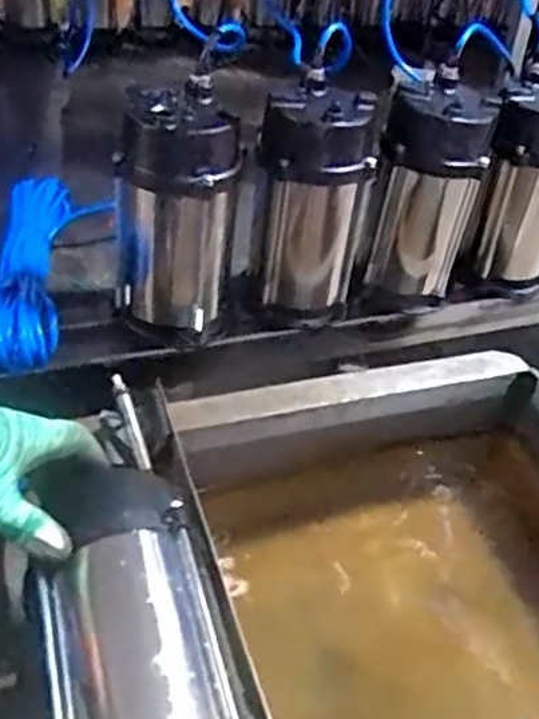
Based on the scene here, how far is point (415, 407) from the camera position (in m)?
0.854

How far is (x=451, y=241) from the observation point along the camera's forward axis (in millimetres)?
969

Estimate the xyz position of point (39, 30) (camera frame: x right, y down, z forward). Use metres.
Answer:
(-0.448, -0.642, 1.523)

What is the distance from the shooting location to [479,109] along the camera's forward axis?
2.696ft

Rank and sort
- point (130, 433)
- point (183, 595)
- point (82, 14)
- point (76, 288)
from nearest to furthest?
point (183, 595) < point (130, 433) < point (76, 288) < point (82, 14)

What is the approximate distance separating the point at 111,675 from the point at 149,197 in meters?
0.447

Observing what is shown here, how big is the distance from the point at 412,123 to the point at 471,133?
0.069 metres

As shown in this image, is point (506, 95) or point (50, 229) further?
point (50, 229)

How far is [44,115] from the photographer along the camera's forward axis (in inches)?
52.62

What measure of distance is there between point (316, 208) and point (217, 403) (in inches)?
10.92

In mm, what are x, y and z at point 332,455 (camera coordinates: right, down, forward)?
(71, 108, 881)

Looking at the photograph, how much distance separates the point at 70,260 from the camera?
989mm

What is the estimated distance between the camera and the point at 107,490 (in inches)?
22.03

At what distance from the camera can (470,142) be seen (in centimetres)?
81.3

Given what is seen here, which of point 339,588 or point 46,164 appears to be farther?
point 46,164

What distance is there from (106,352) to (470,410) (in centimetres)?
41.6

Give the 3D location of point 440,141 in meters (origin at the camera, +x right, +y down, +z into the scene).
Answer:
(0.183, -0.233, 0.818)

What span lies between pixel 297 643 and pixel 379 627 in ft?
0.274

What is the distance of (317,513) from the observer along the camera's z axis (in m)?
0.872

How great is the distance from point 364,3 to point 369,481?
113.5cm

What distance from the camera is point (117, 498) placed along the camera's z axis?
1.811ft

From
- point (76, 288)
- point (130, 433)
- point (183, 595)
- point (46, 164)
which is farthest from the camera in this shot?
point (46, 164)
